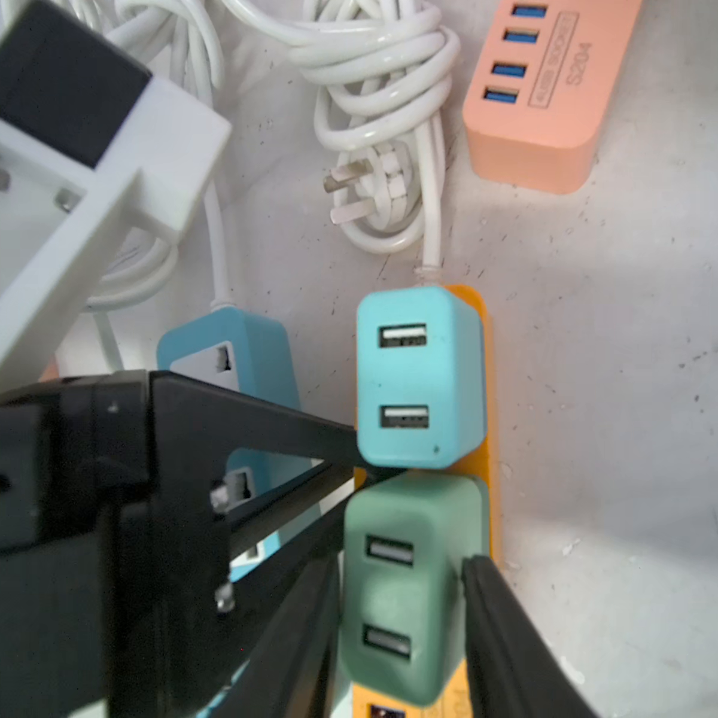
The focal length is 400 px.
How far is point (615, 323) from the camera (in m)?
0.153
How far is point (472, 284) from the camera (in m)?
0.172
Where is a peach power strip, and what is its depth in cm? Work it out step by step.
Position in the image: (553, 53)
Endpoints: (478, 63), (608, 103)
Apparent span = sqrt((608 - 478)^2 + (103 - 63)^2) = 136 px
Actual span: about 4.9 cm
Distance from the camera = focal length * actual span / apparent span = 400 * 4.9 / 136 = 14.4 cm
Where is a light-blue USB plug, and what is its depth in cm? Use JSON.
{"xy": [421, 387], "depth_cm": 9.7}
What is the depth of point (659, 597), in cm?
13.8
